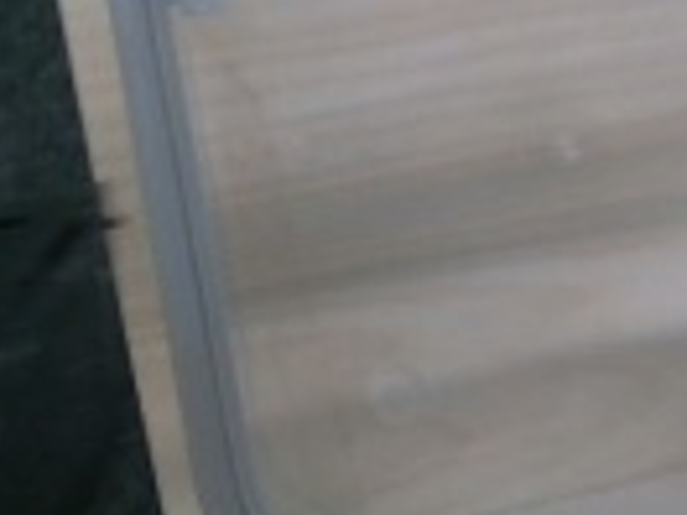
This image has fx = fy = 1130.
point (668, 184) z-depth: 23.4 centimeters.
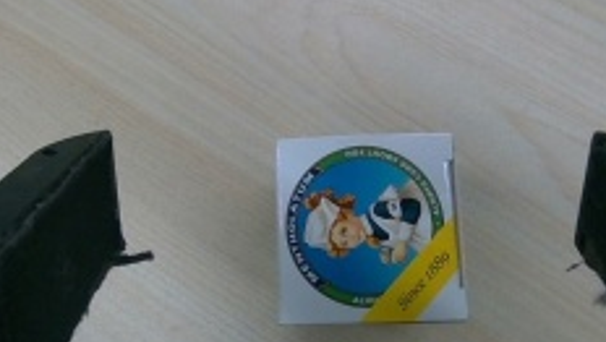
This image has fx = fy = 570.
point (212, 116) z-depth: 21.1 centimeters.
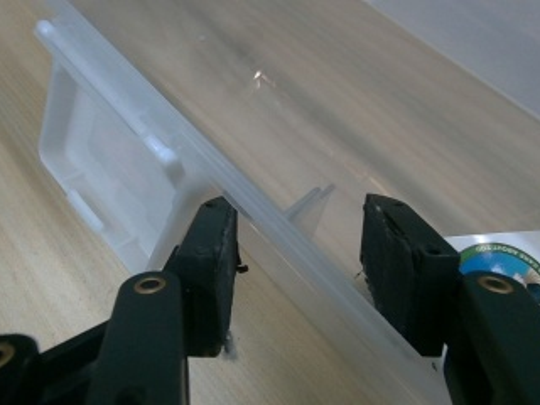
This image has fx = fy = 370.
point (29, 257) z-depth: 18.1 centimeters.
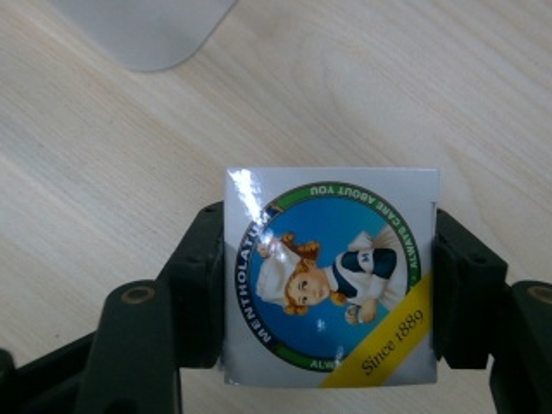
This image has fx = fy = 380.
point (388, 111) z-depth: 16.8 centimeters.
